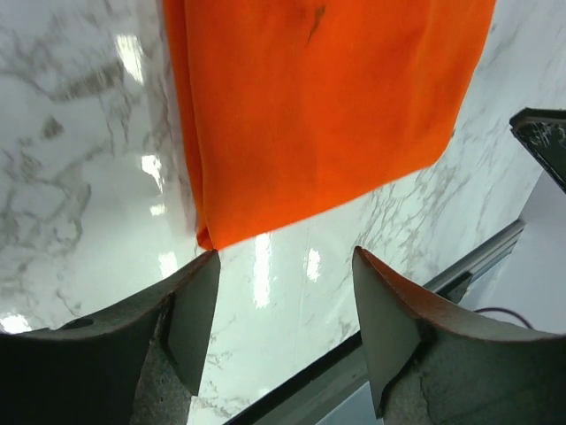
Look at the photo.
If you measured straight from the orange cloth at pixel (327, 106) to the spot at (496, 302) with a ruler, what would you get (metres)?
0.790 m
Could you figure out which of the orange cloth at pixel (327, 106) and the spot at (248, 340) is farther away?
the spot at (248, 340)
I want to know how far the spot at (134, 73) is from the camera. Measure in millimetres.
129 mm
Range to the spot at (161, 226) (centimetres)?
16.8 cm
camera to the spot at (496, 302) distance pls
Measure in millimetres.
770 mm
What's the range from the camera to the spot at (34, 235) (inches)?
5.3 in
